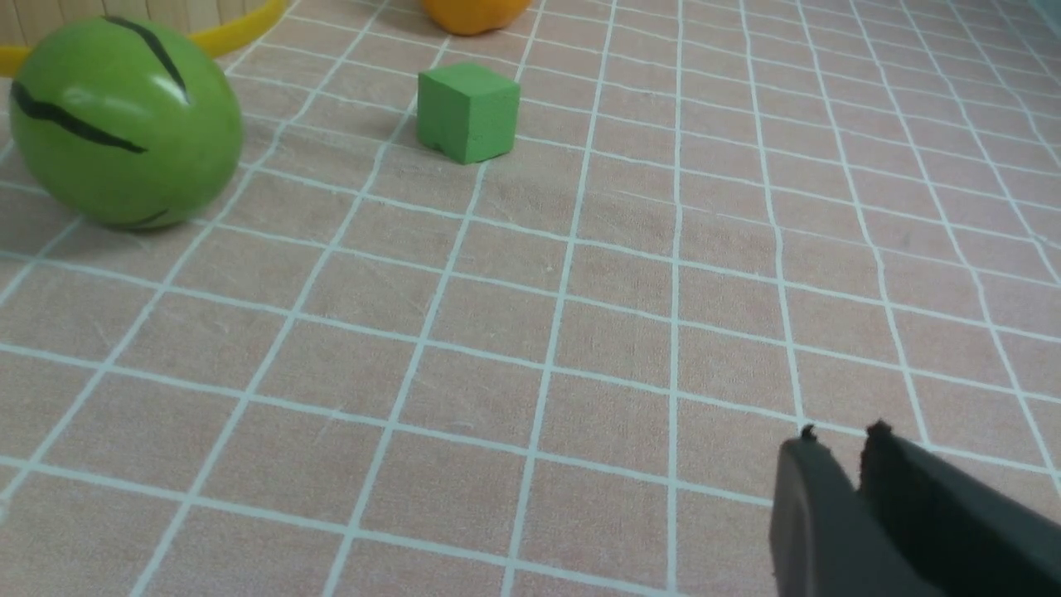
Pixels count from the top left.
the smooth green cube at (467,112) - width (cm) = 4.8
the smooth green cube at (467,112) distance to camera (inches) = 13.4
